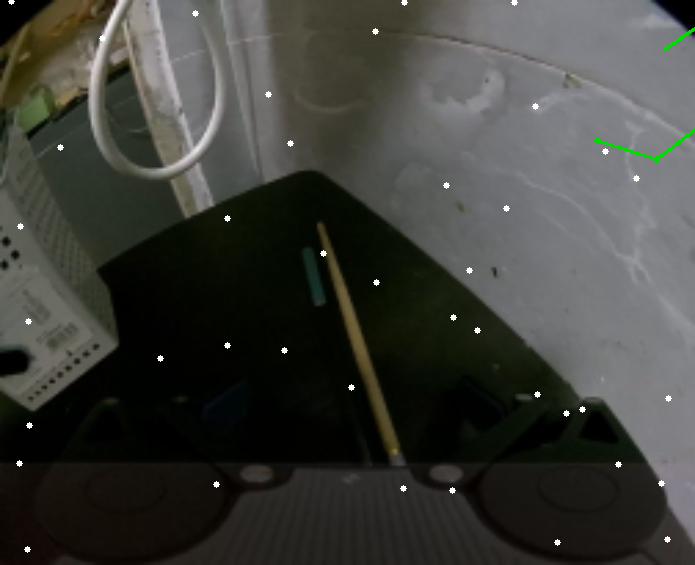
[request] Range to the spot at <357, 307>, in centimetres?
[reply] 19.3
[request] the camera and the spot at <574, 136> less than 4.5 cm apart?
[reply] no
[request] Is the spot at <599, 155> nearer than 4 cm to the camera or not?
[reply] no
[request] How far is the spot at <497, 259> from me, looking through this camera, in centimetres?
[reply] 16.9
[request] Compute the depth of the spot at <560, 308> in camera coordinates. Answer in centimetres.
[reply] 14.2
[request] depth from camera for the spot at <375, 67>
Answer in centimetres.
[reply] 17.1
